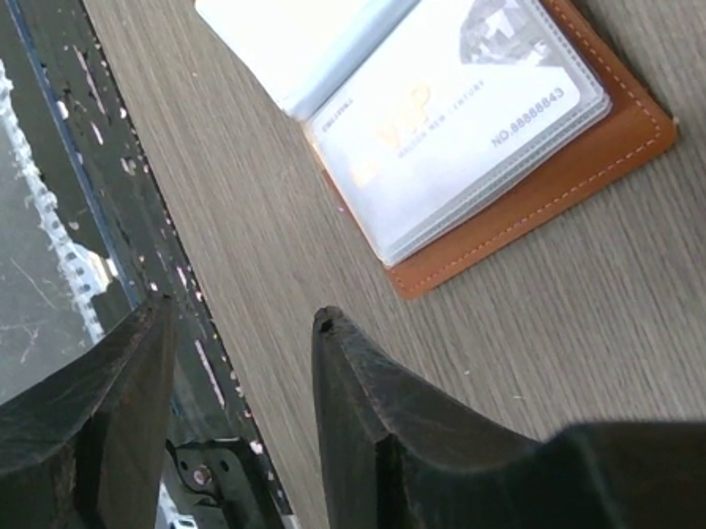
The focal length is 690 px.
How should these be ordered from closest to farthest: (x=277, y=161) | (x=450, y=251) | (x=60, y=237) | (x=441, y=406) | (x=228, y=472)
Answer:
(x=441, y=406) < (x=450, y=251) < (x=277, y=161) < (x=228, y=472) < (x=60, y=237)

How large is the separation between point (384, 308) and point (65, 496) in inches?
8.33

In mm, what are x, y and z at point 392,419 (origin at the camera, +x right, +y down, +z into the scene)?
(5, 19, 87)

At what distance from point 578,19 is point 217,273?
0.661 feet

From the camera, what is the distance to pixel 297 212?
28.3 cm

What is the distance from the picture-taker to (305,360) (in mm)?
309

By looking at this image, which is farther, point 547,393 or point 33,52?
point 33,52

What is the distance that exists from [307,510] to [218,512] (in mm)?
61

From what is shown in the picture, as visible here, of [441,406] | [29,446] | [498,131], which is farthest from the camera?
[498,131]

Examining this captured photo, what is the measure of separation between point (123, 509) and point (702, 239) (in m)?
0.166

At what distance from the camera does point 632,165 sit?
196mm

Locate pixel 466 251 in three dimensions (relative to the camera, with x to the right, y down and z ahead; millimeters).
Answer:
(36, -4, 230)

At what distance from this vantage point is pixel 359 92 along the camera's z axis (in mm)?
229

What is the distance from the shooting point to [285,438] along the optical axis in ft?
1.106

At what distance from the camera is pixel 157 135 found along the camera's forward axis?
322mm

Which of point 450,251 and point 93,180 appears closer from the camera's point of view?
point 450,251

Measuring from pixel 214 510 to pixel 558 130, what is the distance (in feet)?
0.948

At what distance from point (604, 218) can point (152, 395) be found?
0.477 feet

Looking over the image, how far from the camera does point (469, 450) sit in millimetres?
75

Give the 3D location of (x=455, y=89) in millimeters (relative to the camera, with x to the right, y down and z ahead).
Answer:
(30, -52, 206)

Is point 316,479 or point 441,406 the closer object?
point 441,406

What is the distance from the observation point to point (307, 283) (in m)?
0.293

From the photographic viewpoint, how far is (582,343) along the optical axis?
0.744 feet
